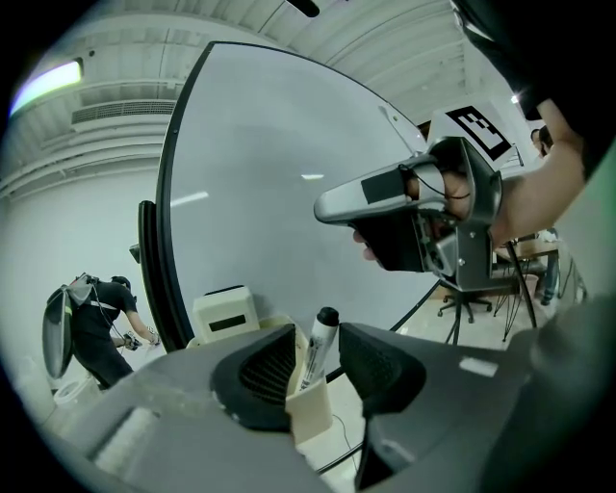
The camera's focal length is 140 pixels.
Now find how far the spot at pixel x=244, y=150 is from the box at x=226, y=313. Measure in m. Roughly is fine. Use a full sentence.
The 3D distance between the box at x=226, y=313 and the spot at pixel x=244, y=150 comes to 0.22 metres.
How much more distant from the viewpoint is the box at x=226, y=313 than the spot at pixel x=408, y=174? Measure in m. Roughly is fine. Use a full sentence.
Depth-wise, the box at x=226, y=313 exceeds the spot at pixel x=408, y=174 by 0.02 metres.
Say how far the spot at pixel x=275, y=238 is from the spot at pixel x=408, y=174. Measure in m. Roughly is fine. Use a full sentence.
The spot at pixel x=275, y=238 and the spot at pixel x=408, y=174 sit about 0.16 metres from each other.
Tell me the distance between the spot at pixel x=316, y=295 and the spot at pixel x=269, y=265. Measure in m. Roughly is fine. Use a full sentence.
The spot at pixel x=269, y=265 lies at a distance from the spot at pixel x=316, y=295 of about 0.08 metres.
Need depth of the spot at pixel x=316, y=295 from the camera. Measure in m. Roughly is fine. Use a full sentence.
The estimated depth of the spot at pixel x=316, y=295 from the camera is 0.21 metres.
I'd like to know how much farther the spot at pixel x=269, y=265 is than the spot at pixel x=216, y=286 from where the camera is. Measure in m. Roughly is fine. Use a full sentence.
The depth gap between the spot at pixel x=216, y=286 and the farther spot at pixel x=269, y=265 is 0.03 metres.
